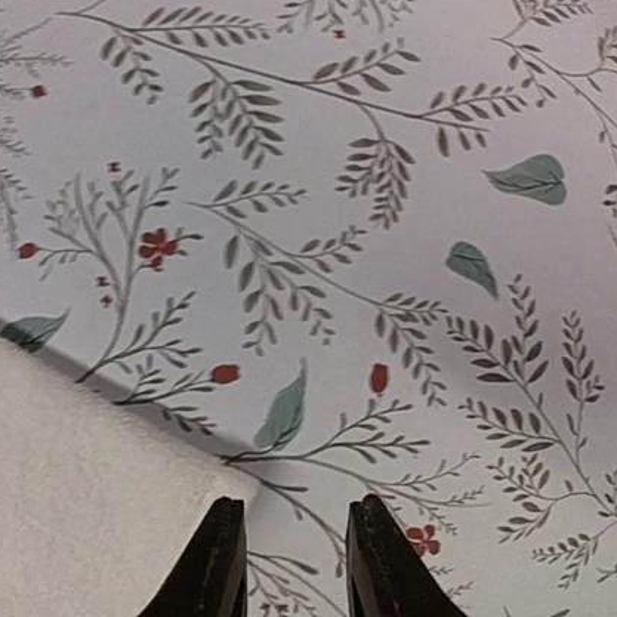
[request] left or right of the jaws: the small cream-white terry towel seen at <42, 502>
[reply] Confirmed: left.
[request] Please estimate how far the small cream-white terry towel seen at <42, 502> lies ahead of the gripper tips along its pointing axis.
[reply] About 4.4 cm, forward only.
